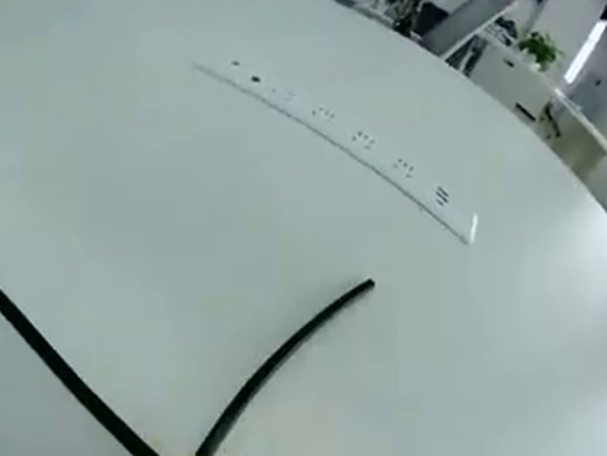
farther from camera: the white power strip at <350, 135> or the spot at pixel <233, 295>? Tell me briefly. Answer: Farther: the white power strip at <350, 135>
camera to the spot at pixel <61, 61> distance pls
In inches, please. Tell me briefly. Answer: It's roughly 10.5 inches from the lens.
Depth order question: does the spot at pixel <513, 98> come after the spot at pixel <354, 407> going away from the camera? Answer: Yes
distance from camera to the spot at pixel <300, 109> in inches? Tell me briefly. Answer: I'd estimate 12.5 inches.
